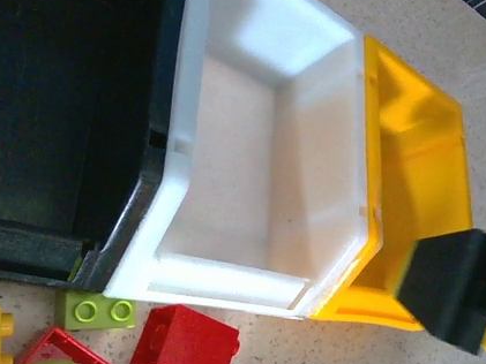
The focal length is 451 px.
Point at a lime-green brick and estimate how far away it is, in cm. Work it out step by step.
Position in the image: (101, 310)
Opposite edges: (56, 311), (135, 311)
Size in pixels = 135 - 56 = 79 px
True size: about 3.5 cm
Depth = focal length * true size / size in pixels = 451 * 3.5 / 79 = 20.0 cm
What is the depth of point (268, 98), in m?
0.33
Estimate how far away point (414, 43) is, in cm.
50.3
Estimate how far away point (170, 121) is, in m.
0.18
